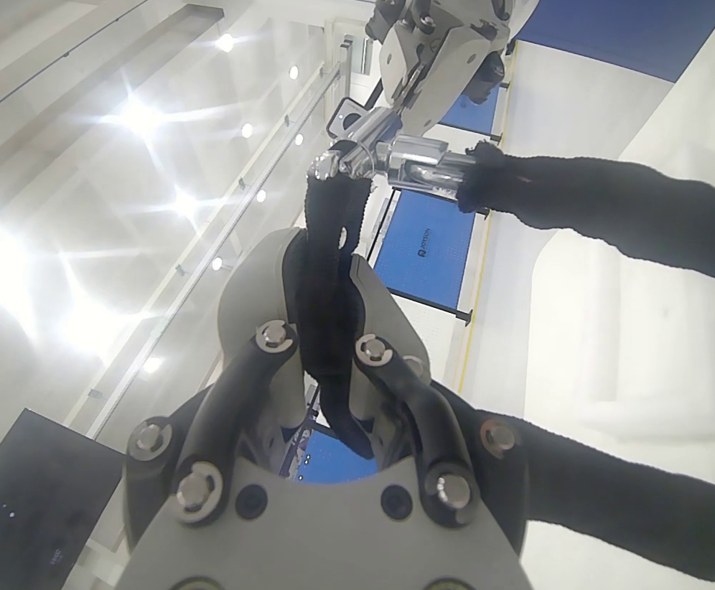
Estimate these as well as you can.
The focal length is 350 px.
Looking through the camera, the surface at (18, 44) is about 254 centimetres away.
Looking through the camera, the surface at (253, 492) is about 7 centimetres away.
The camera's distance to the surface at (507, 339) comes out to 249 centimetres.
When the surface at (607, 134) and the surface at (95, 369) are compared by camera distance, the farther is the surface at (95, 369).
Taking depth into account, the surface at (95, 369) and the surface at (156, 313) are 85 centimetres apart.
From the viewpoint of this photo, the surface at (501, 334) is 265 centimetres away.
From the lens, the surface at (156, 313) is about 386 centimetres away.
As the crow flies, the surface at (507, 339) to the surface at (501, 334) is 16 centimetres.
